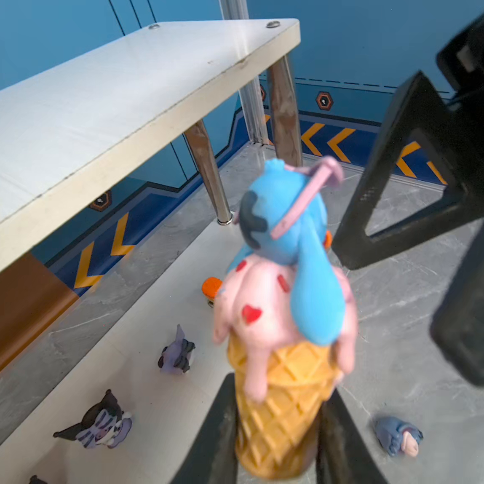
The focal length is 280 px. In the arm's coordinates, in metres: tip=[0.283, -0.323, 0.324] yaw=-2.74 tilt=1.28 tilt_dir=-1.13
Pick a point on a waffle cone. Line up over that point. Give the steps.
Waffle cone: at (277, 428)
Where the gripper would land: (279, 386)
Offset right in the picture ≈ 0.002 m
Offset up in the picture ≈ -0.017 m
Picture right, in the arm's axes = (cos(yaw), sin(yaw)) = (cos(-2.74), sin(-2.74)) = (-0.920, -0.391)
Picture up, in the arm's axes = (-sin(yaw), cos(yaw)) = (0.391, -0.920)
Move = offset right * picture right + offset up * picture up = 0.002 * (-0.920, -0.391) + (-0.017) * (0.391, -0.920) = (-0.008, 0.015) m
Goal = tip + move = (0.283, -0.323) + (-0.008, 0.015) = (0.275, -0.308) m
Length of the move = sqrt((-0.008)^2 + 0.015^2) = 0.017 m
Lined up before the move (within 0.02 m)? 0.017 < 0.02, so yes
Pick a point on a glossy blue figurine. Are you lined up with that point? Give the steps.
Glossy blue figurine: at (283, 211)
Where the gripper would land: (279, 386)
Offset right in the picture ≈ 0.008 m
Offset up in the picture ≈ 0.015 m
Picture right, in the arm's axes = (cos(yaw), sin(yaw)) = (cos(-2.74), sin(-2.74)) = (-0.920, -0.391)
Picture up, in the arm's axes = (-sin(yaw), cos(yaw)) = (0.391, -0.920)
Move = offset right * picture right + offset up * picture up = 0.008 * (-0.920, -0.391) + 0.015 * (0.391, -0.920) = (-0.001, -0.017) m
Goal = tip + move = (0.283, -0.323) + (-0.001, -0.017) = (0.282, -0.340) m
Length of the move = sqrt((-0.001)^2 + (-0.017)^2) = 0.017 m
Lined up (within 0.02 m)? 0.017 < 0.02, so yes
